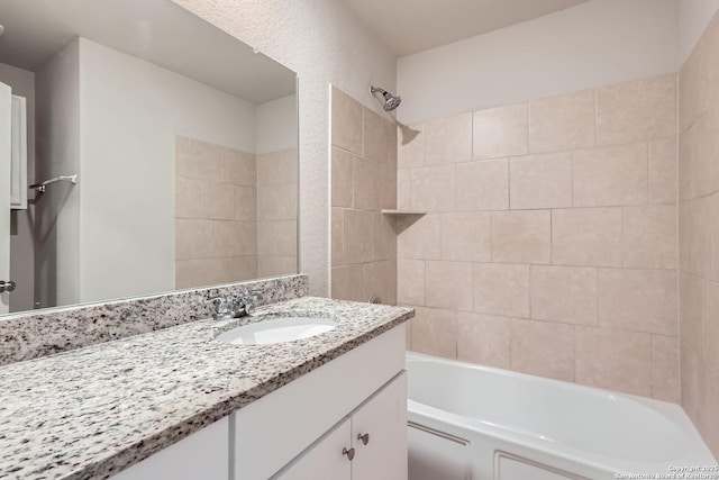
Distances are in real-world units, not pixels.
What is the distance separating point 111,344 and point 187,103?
0.76m

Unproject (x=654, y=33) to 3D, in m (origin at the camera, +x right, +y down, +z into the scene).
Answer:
(1.39, -0.97, 1.61)

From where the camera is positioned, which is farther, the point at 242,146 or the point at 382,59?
the point at 382,59

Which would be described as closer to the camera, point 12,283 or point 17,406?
point 17,406

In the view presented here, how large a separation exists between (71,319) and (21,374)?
175 millimetres

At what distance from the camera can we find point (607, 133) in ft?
5.57

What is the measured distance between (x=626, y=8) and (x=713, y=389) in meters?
1.71

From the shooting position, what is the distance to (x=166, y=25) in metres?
1.05

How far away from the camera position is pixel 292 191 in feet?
4.84

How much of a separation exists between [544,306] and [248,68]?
6.01ft

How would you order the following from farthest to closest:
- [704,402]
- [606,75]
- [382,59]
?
[382,59]
[606,75]
[704,402]

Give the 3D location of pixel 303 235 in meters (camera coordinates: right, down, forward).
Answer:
(-0.25, -0.02, 1.53)

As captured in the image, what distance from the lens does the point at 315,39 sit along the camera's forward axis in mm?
1588

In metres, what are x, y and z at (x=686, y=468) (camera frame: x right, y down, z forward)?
(1.08, 0.75, 1.12)

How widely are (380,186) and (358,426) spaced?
1456 millimetres

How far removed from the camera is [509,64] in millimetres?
1952

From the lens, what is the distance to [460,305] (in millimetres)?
2092

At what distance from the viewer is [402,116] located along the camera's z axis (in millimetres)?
2295

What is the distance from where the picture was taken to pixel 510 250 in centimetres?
194

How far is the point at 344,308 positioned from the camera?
1211 millimetres

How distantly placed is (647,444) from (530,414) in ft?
1.55

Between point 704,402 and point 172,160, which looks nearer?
point 172,160

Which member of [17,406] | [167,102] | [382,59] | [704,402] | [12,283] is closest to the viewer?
[17,406]
